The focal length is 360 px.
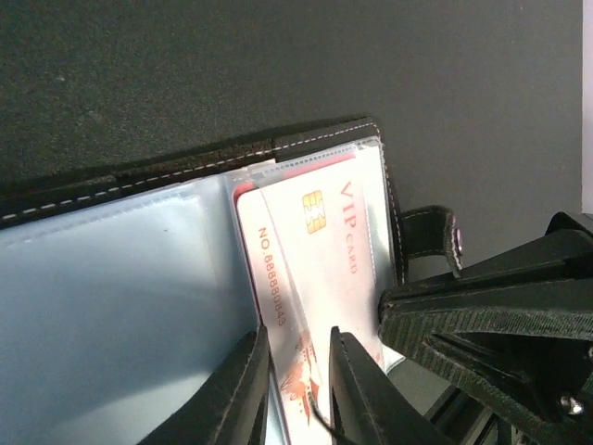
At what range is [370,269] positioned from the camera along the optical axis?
5.10 inches

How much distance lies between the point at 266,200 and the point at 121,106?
0.04 meters

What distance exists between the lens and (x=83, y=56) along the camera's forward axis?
0.07 m

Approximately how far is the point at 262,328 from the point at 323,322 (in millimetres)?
27

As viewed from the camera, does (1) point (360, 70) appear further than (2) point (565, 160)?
No

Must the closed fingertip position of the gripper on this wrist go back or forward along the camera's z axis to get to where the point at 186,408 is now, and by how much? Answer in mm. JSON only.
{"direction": "back", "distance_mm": 39}

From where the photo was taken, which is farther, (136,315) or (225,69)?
(225,69)

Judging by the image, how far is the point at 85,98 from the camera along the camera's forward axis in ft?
0.24

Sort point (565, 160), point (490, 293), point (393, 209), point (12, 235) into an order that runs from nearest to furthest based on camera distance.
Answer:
1. point (12, 235)
2. point (490, 293)
3. point (393, 209)
4. point (565, 160)

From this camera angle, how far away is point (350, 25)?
0.13 m

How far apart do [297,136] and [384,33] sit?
70 mm

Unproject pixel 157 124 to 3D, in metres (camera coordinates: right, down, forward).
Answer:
(-0.032, -0.023, 0.083)

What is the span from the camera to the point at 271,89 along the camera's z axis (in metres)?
0.11

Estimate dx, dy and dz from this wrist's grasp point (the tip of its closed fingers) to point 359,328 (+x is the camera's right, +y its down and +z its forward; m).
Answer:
(0.021, 0.003, 0.031)

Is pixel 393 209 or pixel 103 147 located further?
pixel 393 209

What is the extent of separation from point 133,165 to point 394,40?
12.1cm

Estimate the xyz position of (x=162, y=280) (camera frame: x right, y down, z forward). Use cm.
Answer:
(-2.9, 1.2, 7.7)

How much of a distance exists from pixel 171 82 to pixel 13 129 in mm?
34

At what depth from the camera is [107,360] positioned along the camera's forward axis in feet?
0.23

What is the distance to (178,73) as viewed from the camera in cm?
8.6

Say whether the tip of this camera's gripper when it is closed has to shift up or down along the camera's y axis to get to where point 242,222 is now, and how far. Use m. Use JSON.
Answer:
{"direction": "up", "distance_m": 0.034}

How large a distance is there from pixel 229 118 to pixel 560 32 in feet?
1.34

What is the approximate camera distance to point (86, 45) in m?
0.07

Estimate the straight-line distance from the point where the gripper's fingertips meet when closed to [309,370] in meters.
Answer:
0.02

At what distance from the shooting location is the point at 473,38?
206 millimetres

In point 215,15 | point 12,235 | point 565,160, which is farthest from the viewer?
point 565,160

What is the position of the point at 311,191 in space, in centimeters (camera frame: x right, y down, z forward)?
(0.4, -1.0, 10.8)
